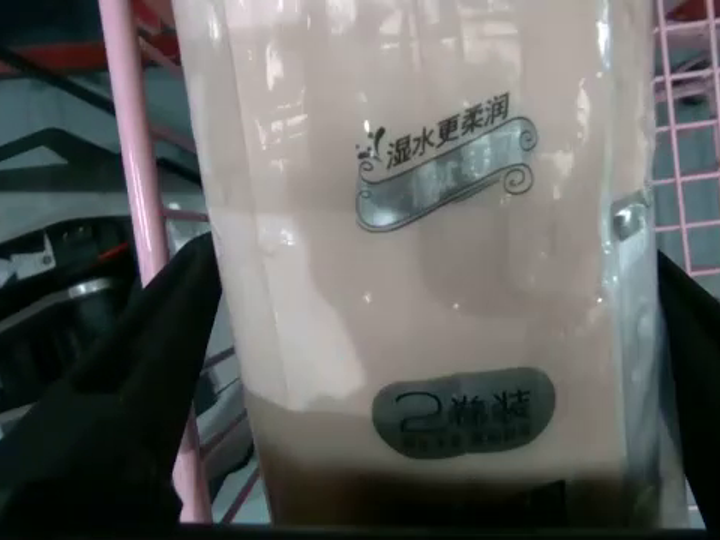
Operator: Distance of pixel (93, 191) from the lens?
Options: 375 mm | 631 mm
Robot: 631 mm
Operator: Please verify whether the lens is less than 1000 mm from pixel (92, 279).
Options: No | Yes
Robot: Yes
Operator: Pixel (84, 413) is less than 34 mm from camera, true?
Options: Yes | No
Robot: No
Operator: Distance from pixel (12, 110) to pixel (84, 413)?
Options: 604 mm | 2249 mm | 936 mm | 1451 mm
Robot: 936 mm
Operator: Pixel (12, 110) farther than pixel (72, 440) by?
Options: 340 mm | 157 mm | 734 mm | 73 mm
Robot: 734 mm
Operator: Give me the range from the camera to pixel (164, 302).
Options: 99 mm | 68 mm
Robot: 99 mm
